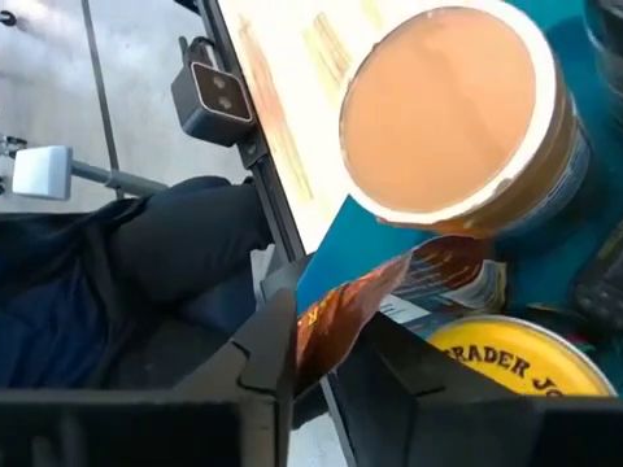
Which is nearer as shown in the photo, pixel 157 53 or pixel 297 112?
pixel 297 112

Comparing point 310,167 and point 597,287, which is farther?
point 310,167

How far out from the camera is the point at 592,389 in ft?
0.305

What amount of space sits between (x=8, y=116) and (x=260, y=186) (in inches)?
139.26

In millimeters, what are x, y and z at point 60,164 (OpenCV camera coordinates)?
(-429, -119, 684)

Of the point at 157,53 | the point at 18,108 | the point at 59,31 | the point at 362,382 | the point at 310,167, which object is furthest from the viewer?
the point at 18,108

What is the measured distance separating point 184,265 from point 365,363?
600 mm

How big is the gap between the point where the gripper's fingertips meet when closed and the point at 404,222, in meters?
0.032

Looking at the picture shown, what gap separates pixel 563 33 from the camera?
0.195m

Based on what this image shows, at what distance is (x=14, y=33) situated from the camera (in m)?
2.996

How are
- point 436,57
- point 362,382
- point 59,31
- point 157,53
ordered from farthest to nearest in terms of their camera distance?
1. point 59,31
2. point 157,53
3. point 436,57
4. point 362,382

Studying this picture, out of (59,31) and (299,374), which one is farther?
(59,31)

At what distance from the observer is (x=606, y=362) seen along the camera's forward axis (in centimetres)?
17.4

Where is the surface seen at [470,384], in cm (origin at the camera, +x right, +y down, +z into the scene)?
(2.3, 2.2, 6.3)

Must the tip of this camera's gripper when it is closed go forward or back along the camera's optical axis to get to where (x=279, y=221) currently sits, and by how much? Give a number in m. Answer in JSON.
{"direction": "forward", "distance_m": 0.180}

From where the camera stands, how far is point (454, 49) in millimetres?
107

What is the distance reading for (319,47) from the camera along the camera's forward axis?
0.278 m

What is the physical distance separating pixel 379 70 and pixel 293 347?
0.079m

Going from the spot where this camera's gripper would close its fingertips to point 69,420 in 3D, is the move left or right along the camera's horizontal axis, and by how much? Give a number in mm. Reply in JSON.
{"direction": "left", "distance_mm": 21}

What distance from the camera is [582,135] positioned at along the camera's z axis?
0.416 feet

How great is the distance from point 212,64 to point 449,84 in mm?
254

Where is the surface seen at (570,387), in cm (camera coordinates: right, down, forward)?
(5.4, 3.3, 9.3)

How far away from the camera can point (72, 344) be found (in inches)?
21.44

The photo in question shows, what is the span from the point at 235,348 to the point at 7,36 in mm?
4170

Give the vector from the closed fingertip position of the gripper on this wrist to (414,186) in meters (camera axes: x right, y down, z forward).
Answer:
(0.025, -0.031, 0.001)

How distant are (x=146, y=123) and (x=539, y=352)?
1.987m

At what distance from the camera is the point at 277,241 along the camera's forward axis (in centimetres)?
28.9
